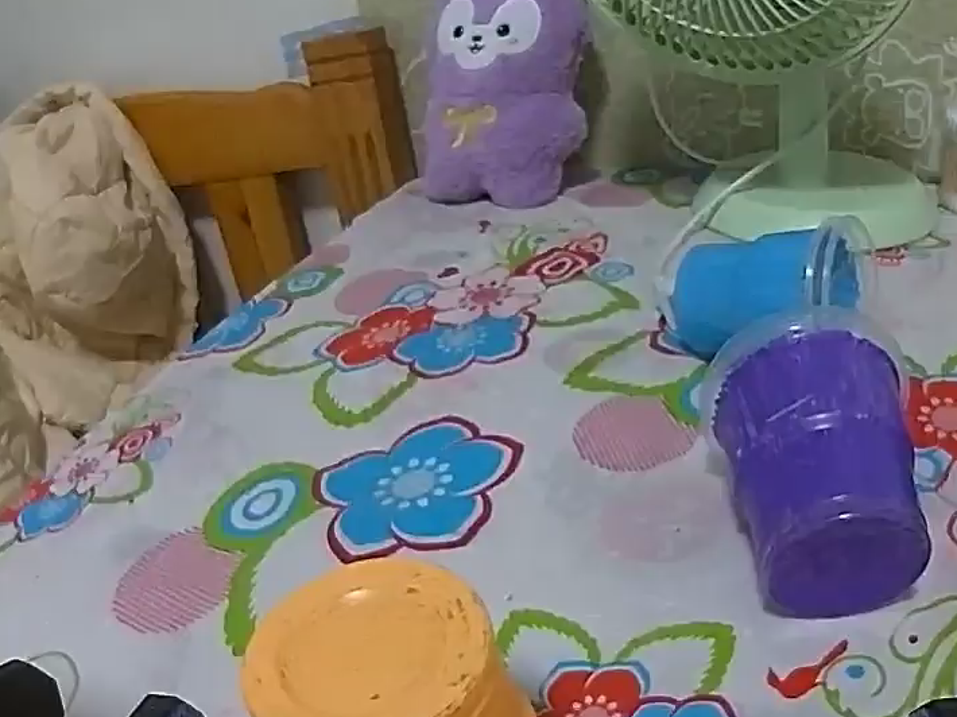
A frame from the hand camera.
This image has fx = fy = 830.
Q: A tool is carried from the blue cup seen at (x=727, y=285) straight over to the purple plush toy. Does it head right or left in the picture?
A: left
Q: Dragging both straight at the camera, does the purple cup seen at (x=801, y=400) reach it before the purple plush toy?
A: yes
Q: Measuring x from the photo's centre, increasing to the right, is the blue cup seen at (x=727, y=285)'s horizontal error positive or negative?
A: positive
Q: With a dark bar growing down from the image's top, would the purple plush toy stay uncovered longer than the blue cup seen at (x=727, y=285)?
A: no
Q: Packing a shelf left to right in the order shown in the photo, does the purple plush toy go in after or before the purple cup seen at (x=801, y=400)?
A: before
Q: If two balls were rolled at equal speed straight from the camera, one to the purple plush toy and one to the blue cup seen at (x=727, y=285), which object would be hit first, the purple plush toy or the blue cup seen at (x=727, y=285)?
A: the blue cup
